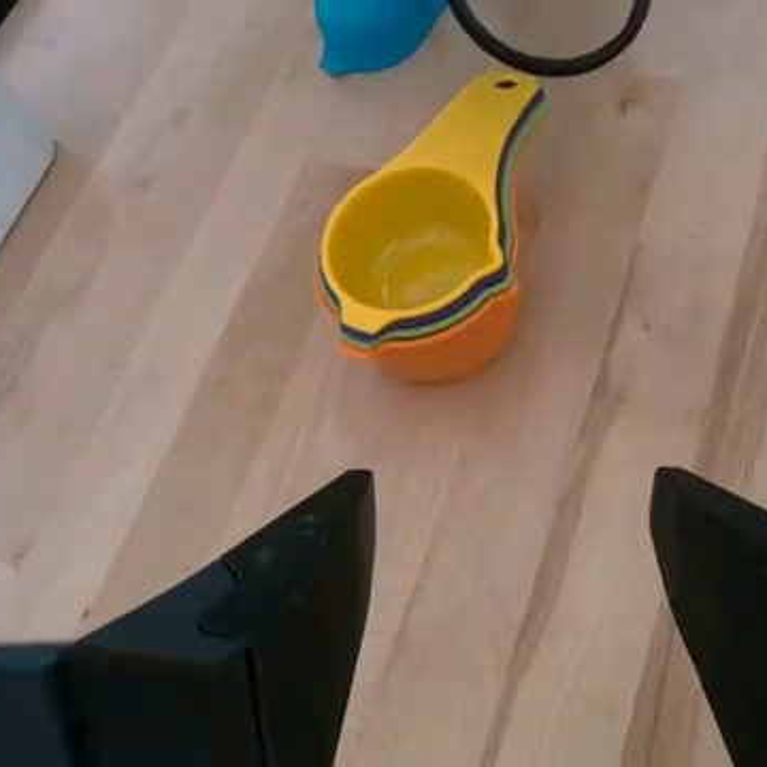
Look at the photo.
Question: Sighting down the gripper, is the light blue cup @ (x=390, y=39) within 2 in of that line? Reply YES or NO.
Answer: NO

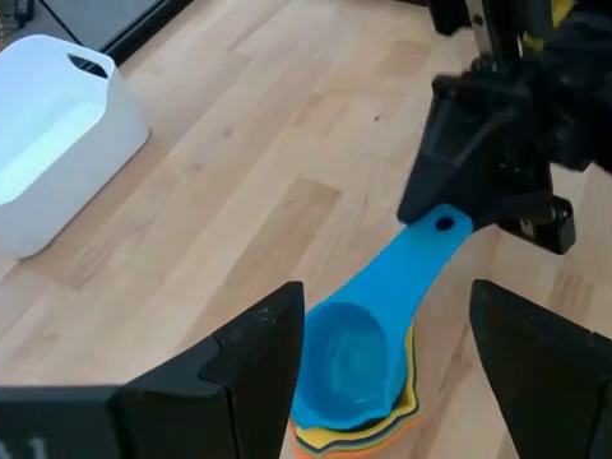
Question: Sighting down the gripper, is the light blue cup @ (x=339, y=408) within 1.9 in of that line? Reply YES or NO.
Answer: NO

